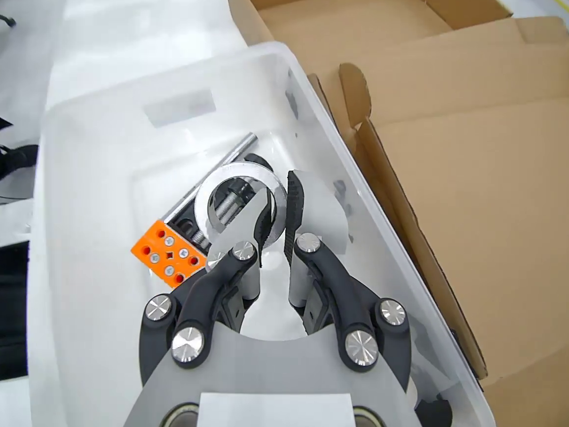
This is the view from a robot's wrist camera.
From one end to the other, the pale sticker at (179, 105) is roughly 5.9 cm.
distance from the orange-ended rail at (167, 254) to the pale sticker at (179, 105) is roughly 12.8 cm
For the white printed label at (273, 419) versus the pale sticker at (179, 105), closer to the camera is the white printed label.
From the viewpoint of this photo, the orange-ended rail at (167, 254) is 18.1 cm away.
